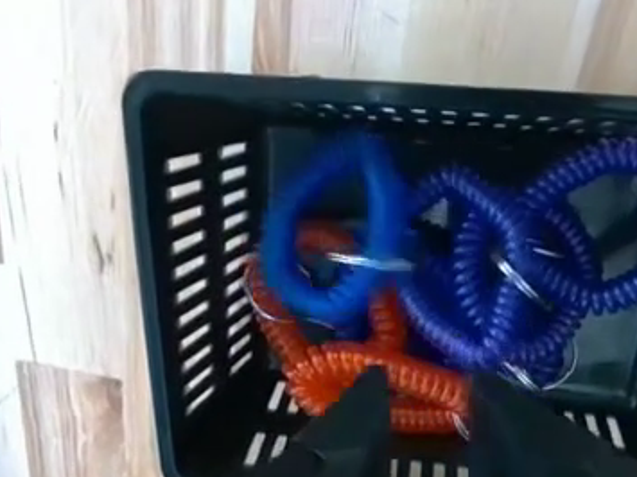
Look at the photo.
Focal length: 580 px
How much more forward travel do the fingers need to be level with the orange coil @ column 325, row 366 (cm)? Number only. 5.2
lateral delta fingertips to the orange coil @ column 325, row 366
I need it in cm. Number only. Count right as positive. -2.3
